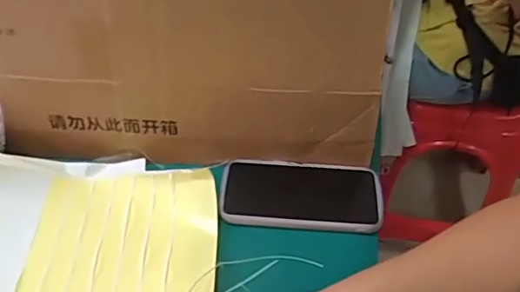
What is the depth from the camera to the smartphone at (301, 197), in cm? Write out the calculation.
Opposite edges: (221, 190), (383, 202)
Actual size parallel to the image plane ~ 17.6 cm
Apparent size = sqrt((383 - 221)**2 + (202 - 190)**2) = 162 px
Focal length ~ 490 px
Depth = focal length * actual size / apparent size = 490 * 17.6 / 162 = 53.2 cm
